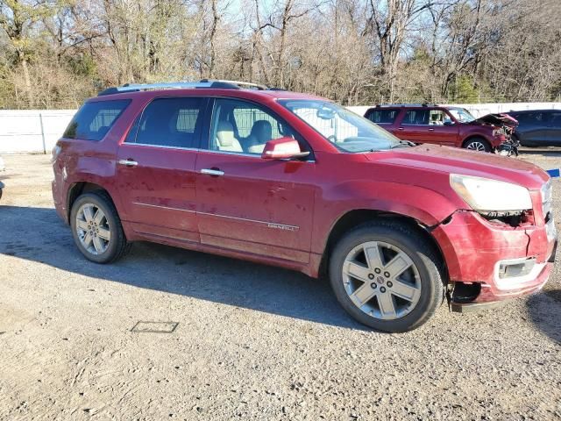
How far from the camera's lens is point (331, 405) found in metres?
2.59

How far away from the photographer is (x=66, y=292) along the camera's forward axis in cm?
421

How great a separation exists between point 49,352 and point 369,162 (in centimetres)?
259

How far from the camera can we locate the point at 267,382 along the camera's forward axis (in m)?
2.81

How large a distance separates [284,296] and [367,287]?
0.92m

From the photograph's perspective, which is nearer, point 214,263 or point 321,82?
point 214,263

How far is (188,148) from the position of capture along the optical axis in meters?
4.25

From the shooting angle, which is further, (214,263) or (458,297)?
(214,263)

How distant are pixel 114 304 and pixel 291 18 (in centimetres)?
2919

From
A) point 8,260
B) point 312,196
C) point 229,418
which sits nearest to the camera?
point 229,418

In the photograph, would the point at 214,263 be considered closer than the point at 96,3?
Yes

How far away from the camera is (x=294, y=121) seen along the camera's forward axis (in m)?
3.80

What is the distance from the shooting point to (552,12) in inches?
1394

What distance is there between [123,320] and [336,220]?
1.83 m

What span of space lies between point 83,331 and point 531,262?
128 inches

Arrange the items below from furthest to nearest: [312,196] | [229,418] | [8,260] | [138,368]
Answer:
[8,260], [312,196], [138,368], [229,418]

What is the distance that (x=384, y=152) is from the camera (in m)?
3.72

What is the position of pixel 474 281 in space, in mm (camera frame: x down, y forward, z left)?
(476, 3150, -1310)

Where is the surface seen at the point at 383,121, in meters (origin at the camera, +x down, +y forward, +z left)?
(-2.75, 14.45, -3.19)

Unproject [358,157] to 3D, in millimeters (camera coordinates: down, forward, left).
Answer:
(-397, 3492, -587)

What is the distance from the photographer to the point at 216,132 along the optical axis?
416 cm

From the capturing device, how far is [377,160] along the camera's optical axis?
11.3ft

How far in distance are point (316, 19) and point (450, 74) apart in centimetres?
1226
